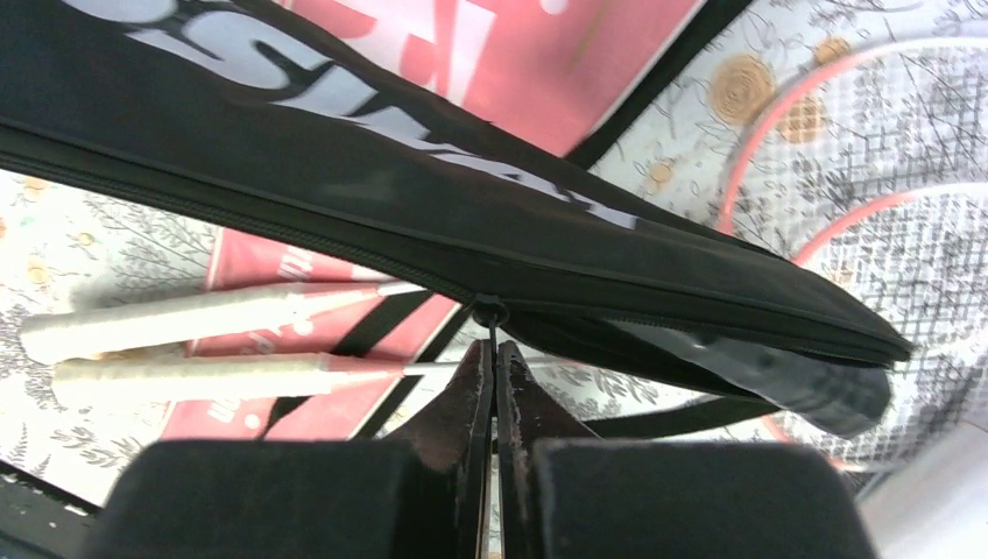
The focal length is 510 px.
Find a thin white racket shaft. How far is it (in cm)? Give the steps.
Location: (77, 334)
Endpoints: (218, 291), (223, 333)
Size in the image = √((223 − 218)² + (333 − 291)²) = 42 px
True size ≈ 2.5 cm
Distance from the camera = focal length × true size ÷ size in the image = 510 × 2.5 ÷ 42 = 30.4 cm
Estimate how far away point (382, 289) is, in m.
0.303
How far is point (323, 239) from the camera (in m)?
0.140
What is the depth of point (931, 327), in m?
0.329
